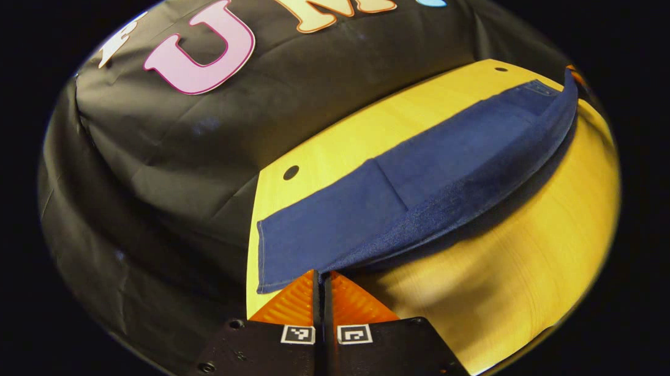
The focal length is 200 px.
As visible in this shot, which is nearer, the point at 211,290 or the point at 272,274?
the point at 272,274

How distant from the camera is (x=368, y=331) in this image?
0.061m

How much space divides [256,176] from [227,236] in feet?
1.191

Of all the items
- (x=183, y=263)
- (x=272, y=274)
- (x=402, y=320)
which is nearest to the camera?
(x=402, y=320)

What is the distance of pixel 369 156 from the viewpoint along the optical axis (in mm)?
415

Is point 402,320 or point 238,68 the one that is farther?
point 238,68

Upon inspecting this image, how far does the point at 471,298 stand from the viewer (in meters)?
0.142

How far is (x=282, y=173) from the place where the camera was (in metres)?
0.563

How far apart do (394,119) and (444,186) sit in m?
0.287

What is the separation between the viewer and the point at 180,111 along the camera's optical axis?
1.270 feet

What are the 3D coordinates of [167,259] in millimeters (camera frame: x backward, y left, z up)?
(-413, 532, -257)

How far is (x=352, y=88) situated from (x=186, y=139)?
0.527 metres

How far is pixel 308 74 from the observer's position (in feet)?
1.430

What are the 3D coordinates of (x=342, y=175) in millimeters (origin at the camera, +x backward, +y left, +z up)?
(-420, -15, 31)

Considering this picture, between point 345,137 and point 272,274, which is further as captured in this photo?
point 345,137

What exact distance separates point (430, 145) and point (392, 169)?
8.7 cm

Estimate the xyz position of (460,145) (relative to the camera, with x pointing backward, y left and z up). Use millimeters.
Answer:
(-276, -213, 82)

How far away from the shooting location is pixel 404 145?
1.157 feet

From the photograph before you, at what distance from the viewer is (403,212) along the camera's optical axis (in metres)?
0.267

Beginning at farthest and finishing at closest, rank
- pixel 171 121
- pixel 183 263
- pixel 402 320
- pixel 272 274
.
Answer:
pixel 183 263, pixel 171 121, pixel 272 274, pixel 402 320

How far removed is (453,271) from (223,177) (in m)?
0.700

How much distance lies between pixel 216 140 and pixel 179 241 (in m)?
0.433

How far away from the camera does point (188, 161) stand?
51.0 cm
